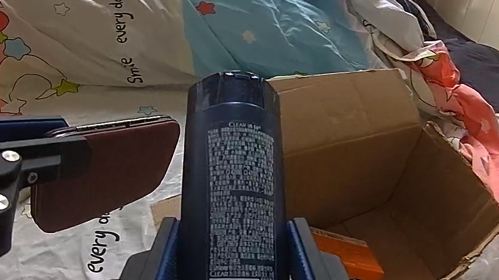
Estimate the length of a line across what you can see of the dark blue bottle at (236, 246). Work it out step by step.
Physical span ≈ 3.7 cm
Endpoints: (179, 245), (288, 247)
Apparent span = √((288 − 179)² + (247 − 245)²) = 109 px
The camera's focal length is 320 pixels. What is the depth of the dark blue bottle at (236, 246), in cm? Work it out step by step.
Distance from the camera = focal length × physical span / apparent span = 320 × 3.7 / 109 = 10.9 cm
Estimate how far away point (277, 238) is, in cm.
10.5
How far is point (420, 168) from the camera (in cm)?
36.0
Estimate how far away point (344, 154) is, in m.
0.322
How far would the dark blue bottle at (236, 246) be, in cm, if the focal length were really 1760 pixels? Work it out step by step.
Distance from the camera = focal length × physical span / apparent span = 1760 × 3.7 / 109 = 59.7 cm
